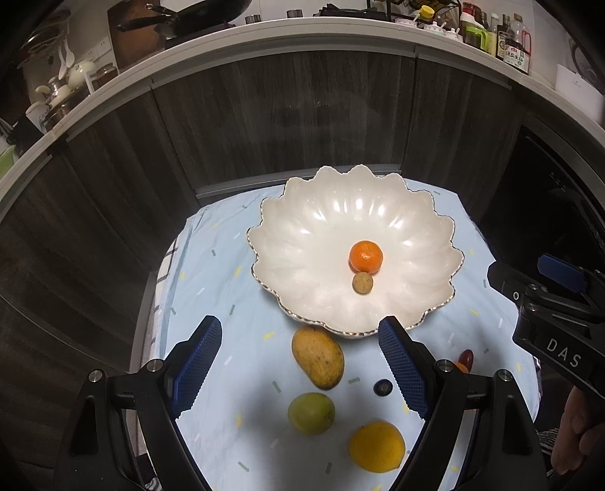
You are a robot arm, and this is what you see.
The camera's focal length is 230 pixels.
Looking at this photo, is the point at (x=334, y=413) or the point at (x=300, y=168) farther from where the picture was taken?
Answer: the point at (x=300, y=168)
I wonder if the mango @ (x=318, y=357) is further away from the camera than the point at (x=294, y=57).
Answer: no
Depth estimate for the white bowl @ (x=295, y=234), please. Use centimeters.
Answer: 35 cm
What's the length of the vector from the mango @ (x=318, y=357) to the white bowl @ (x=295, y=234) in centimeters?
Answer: 19 cm
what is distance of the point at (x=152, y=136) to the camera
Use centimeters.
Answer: 42 cm
